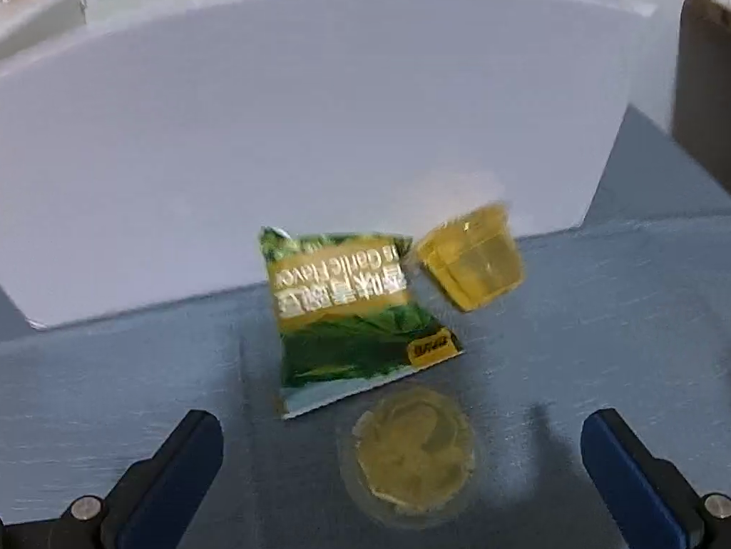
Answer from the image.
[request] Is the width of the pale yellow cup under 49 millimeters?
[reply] yes
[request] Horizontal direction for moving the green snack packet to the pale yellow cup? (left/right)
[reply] right
